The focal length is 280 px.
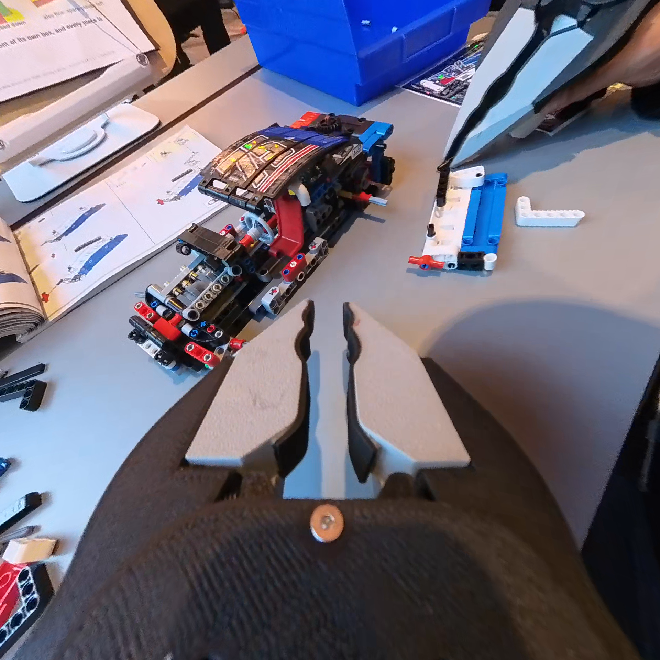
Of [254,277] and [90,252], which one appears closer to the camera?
[254,277]

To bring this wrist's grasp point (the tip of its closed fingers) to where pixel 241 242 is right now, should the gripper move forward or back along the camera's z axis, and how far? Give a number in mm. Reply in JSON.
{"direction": "forward", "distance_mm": 27}

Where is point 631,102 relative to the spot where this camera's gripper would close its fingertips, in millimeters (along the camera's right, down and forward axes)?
(271, -189, 96)

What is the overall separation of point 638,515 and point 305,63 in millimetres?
525

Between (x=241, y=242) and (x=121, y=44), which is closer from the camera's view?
(x=241, y=242)

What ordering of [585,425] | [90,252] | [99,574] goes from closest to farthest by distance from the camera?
1. [99,574]
2. [585,425]
3. [90,252]

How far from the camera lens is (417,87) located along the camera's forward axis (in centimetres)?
33.7

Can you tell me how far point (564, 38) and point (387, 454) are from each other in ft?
0.964

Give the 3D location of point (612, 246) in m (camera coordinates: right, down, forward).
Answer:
(0.190, -0.056, 0.186)

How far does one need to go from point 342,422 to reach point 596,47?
28.6 centimetres

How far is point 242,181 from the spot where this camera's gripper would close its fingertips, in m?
0.103

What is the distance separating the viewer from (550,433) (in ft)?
0.463

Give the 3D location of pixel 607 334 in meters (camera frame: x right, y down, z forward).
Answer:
(0.160, 0.002, 0.160)

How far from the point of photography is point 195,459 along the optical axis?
0.064m

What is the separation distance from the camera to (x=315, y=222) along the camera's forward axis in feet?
0.731

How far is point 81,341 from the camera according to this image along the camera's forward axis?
0.230 m

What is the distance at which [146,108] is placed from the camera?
0.464m

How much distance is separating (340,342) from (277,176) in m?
0.113

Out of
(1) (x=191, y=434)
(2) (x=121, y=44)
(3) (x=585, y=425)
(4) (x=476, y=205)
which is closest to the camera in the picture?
(1) (x=191, y=434)

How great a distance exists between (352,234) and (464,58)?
1.056ft

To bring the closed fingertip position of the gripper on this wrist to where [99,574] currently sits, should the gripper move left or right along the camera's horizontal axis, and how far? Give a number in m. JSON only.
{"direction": "left", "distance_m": 0.039}

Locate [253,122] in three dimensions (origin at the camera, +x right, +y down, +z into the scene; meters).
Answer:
(-0.103, -0.279, 0.372)

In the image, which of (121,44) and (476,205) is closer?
(476,205)

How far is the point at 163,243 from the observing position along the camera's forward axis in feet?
0.886

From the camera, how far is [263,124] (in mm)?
362

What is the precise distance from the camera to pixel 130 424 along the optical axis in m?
0.186

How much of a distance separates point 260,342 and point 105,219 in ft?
1.069
